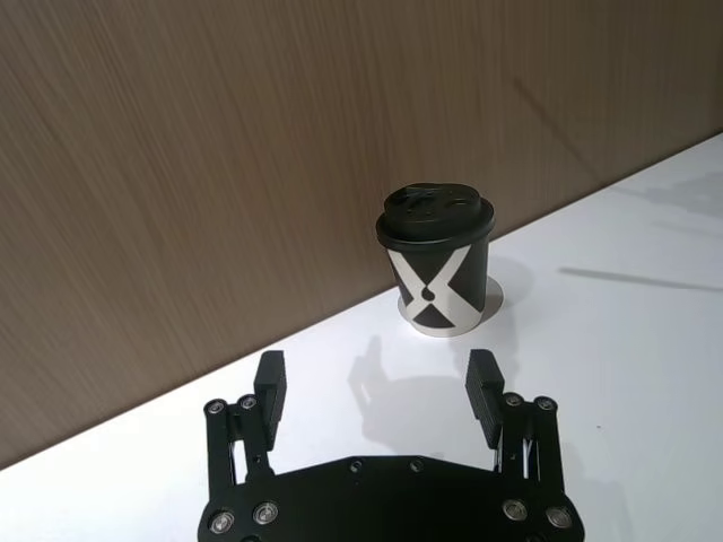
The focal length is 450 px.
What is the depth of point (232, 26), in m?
0.30
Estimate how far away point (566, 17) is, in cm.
42.2
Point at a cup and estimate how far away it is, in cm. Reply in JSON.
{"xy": [437, 265], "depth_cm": 31.4}
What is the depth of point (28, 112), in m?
0.27
